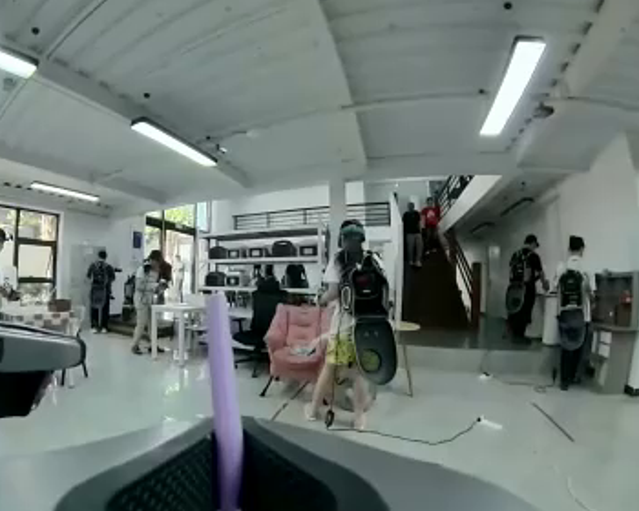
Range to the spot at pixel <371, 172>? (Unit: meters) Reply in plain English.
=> Depth: 4.07 m.
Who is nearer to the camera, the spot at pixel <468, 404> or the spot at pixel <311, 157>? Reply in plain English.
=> Closer: the spot at pixel <468, 404>
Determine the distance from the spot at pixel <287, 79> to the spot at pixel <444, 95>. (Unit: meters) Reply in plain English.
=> Just about 1.35 m.
